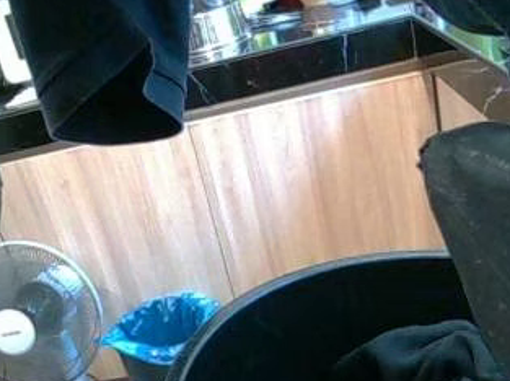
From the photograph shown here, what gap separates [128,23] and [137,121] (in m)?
0.076

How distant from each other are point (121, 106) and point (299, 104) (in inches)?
30.95

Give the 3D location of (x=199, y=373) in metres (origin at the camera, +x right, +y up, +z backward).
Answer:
(-0.032, -0.103, -0.366)

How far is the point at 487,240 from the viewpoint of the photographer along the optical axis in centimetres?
8.5

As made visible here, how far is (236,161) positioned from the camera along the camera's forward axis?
48.74 inches

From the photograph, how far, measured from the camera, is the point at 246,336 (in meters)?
0.400

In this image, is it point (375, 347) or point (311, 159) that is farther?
point (311, 159)

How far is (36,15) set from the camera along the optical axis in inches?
16.09

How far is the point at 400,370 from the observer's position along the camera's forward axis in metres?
0.435

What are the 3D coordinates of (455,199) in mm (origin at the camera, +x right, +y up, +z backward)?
(27, -1, -92)

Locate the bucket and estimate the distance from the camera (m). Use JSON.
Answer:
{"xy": [279, 372], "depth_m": 0.424}

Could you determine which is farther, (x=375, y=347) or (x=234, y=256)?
(x=234, y=256)

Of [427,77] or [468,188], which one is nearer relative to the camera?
[468,188]

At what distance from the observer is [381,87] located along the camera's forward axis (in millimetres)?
1197

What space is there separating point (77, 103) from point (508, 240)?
1.239ft

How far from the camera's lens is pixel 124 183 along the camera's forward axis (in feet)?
4.090

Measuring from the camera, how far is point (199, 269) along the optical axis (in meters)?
1.316

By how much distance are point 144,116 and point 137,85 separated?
27 mm
